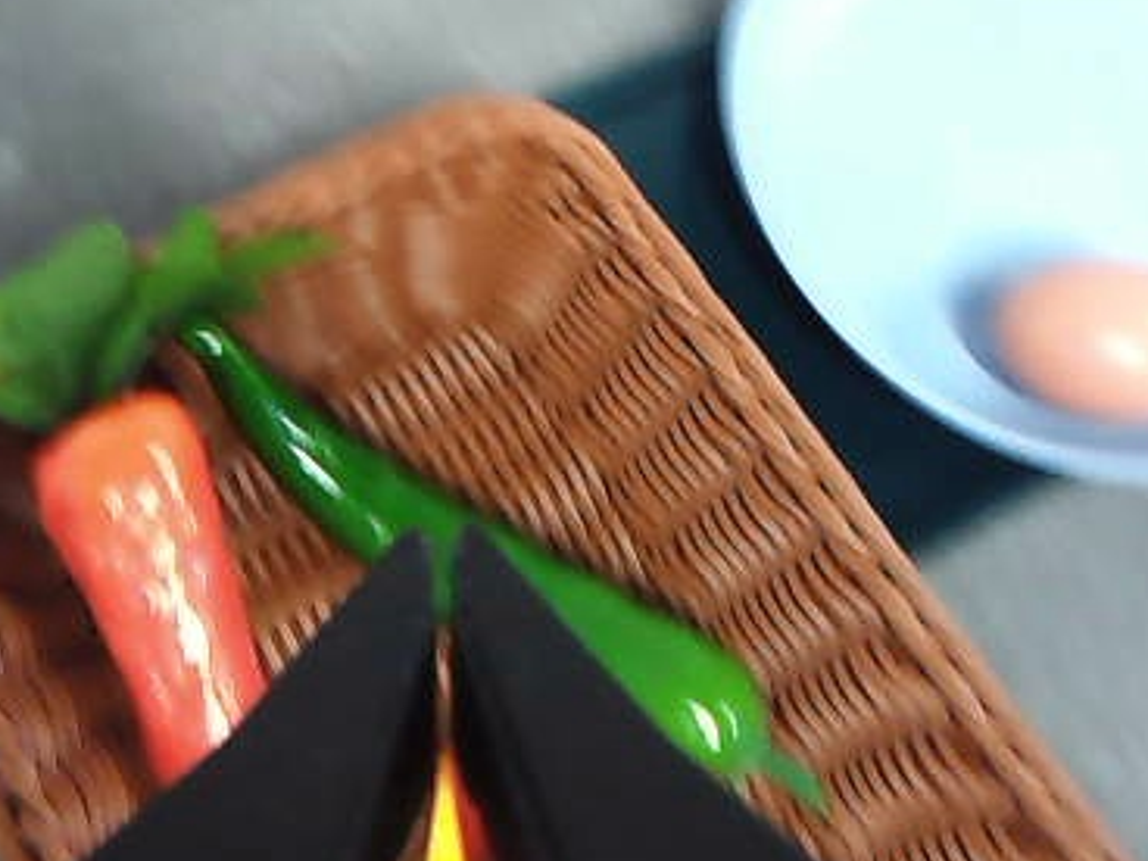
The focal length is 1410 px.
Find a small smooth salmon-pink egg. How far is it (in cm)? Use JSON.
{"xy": [1118, 341], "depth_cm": 37.9}
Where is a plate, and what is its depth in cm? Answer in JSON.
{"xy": [1006, 54], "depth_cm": 45.9}
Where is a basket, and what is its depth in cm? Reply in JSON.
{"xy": [506, 319], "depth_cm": 39.0}
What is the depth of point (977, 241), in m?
0.429
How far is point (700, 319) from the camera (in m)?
0.342
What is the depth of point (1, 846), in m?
0.281
